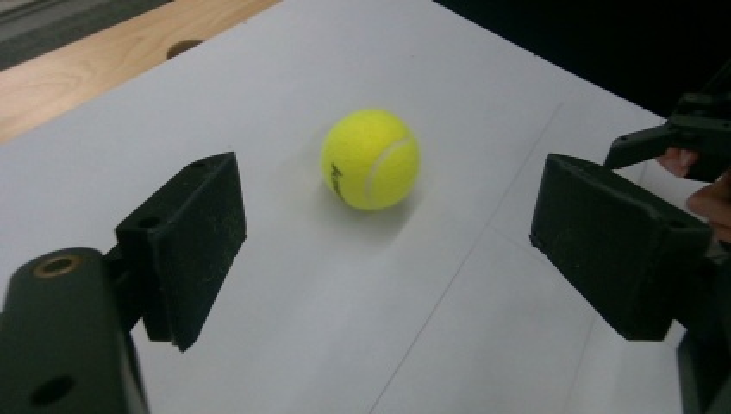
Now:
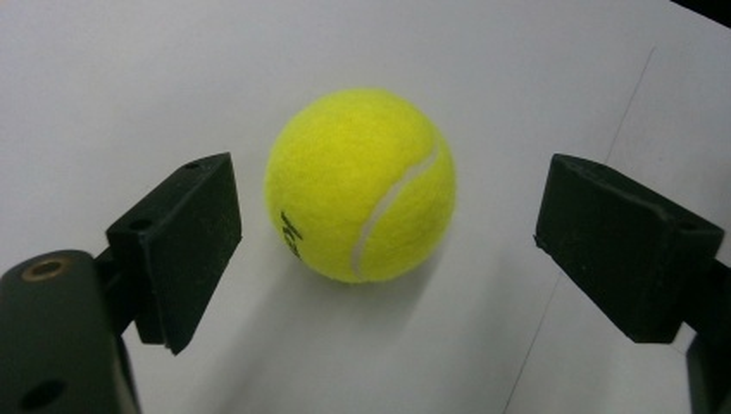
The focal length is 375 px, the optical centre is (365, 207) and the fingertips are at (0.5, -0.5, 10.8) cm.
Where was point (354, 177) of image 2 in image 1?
[368, 144]
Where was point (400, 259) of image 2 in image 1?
[392, 188]
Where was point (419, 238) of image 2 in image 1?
[401, 177]
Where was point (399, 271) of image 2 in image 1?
[391, 199]
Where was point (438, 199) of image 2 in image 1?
[409, 159]
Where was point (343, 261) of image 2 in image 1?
[362, 187]
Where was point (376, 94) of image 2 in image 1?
[380, 110]
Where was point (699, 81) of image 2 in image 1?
[589, 125]
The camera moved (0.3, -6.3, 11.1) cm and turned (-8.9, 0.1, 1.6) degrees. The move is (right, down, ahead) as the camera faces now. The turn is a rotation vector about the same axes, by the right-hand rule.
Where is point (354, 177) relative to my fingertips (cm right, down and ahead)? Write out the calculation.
Same point in image 1: (368, 144)
Lens distortion: small
With the camera's turn undone = (368, 144) rotated by (8.9, -0.1, -1.6) degrees = (365, 82)
Parallax in y = 82 - 177 = -95 px
Pixels from centre = 82 - 207 = -125 px
Depth = (focal length * move down - pixels from centre * move ahead) / parallax = (375 * (-6.3) - (-125) * 11.1) / (-95) = (-2362.5 - (-1387.5)) / (-95) = -975 / (-95) = 10.3 cm
Right of the camera = (x - centre x) * depth / focal length = (354 - 365) * 10.3 / 375 = -0.3 cm
Down from the camera = (y - centre y) * depth / focal length = (177 - 207) * 10.3 / 375 = -0.8 cm
From the fingertips = (right, down, depth) - fingertips = (-0.3, -0.8, 10.3) - (0.5, -0.5, 10.8) = (-0.8, -0.3, -0.5) cm
Between the fingers? yes
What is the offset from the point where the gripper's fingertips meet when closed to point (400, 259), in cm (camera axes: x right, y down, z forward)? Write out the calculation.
Same point in image 1: (392, 188)
Lens distortion: small
With the camera's turn undone = (392, 188) rotated by (8.9, -0.1, -1.6) degrees = (391, 128)
Parallax in y = 128 - 259 = -131 px
Pixels from centre = 128 - 207 = -79 px
Depth = (focal length * move down - pixels from centre * move ahead) / parallax = (375 * (-6.3) - (-79) * 11.1) / (-131) = (-2362.5 - (-876.9)) / (-131) = -1485.6 / (-131) = 11.3 cm
Right of the camera = (x - centre x) * depth / focal length = (400 - 365) * 11.3 / 375 = 1.1 cm
Down from the camera = (y - centre y) * depth / focal length = (259 - 207) * 11.3 / 375 = 1.6 cm
From the fingertips = (right, down, depth) - fingertips = (1.1, 1.6, 11.3) - (0.5, -0.5, 10.8) = (0.6, 2.1, 0.5) cm
Between the fingers? no
